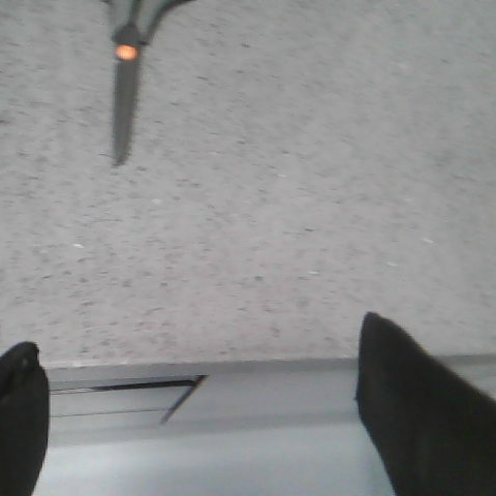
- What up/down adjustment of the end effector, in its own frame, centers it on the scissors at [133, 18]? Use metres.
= 0.087 up
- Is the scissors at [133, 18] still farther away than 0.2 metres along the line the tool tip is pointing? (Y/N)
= Y
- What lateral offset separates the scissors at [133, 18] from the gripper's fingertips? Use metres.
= 0.047 to the left
